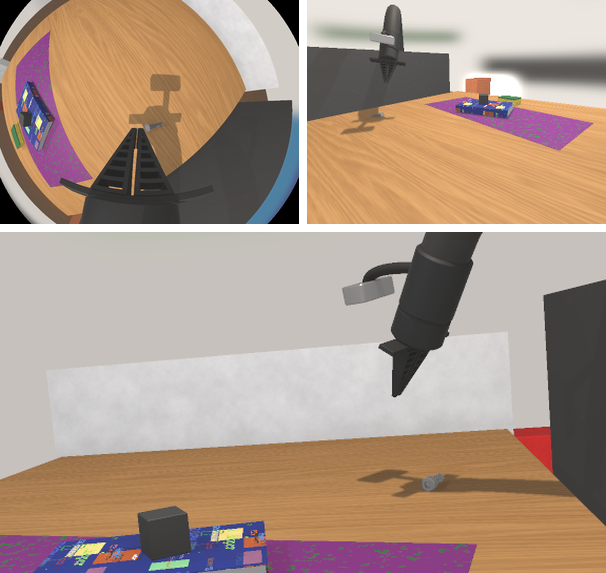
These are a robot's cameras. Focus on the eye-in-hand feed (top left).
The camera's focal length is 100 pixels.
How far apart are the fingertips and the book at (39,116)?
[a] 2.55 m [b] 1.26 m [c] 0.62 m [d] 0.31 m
[d] 0.31 m
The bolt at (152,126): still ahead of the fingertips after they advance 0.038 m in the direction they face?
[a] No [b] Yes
[b] Yes
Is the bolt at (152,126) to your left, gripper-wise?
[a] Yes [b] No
[b] No
